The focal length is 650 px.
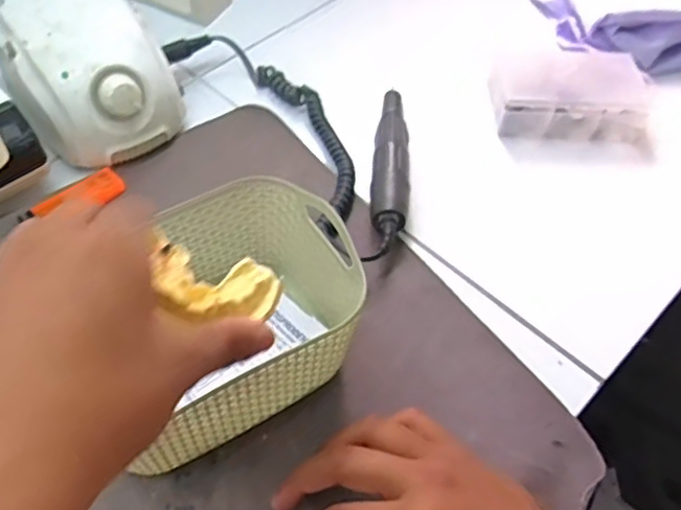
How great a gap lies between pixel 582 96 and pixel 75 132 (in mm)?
393

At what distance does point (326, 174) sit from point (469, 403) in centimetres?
20.4

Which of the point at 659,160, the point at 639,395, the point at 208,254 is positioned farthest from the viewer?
the point at 639,395

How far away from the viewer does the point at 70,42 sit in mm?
456

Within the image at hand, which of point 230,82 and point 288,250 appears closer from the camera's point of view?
point 288,250

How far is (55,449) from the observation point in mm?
187

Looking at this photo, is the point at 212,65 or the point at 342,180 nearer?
the point at 342,180

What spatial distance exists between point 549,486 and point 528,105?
0.957 feet

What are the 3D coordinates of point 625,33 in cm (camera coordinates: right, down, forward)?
(24.3, -18.9, 56.9)

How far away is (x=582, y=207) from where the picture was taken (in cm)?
56.2

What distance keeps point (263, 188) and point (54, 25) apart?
21.5cm

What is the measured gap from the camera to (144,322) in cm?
22.1

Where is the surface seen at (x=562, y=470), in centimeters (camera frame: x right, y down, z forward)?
(12.8, 12.5, 37.3)

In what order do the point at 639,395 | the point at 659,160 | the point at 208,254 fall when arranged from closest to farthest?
the point at 208,254 < the point at 659,160 < the point at 639,395

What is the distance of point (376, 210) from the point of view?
17.89 inches

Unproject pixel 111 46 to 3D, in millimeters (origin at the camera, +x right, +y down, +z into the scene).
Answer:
(-164, -149, 463)

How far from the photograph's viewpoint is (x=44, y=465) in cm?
18.3

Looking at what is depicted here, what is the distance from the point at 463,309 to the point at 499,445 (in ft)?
0.305

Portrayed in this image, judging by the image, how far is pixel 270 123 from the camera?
52.0cm

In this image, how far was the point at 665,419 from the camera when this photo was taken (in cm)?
63.0

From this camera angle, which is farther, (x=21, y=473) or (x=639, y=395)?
(x=639, y=395)

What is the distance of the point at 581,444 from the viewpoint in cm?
37.9
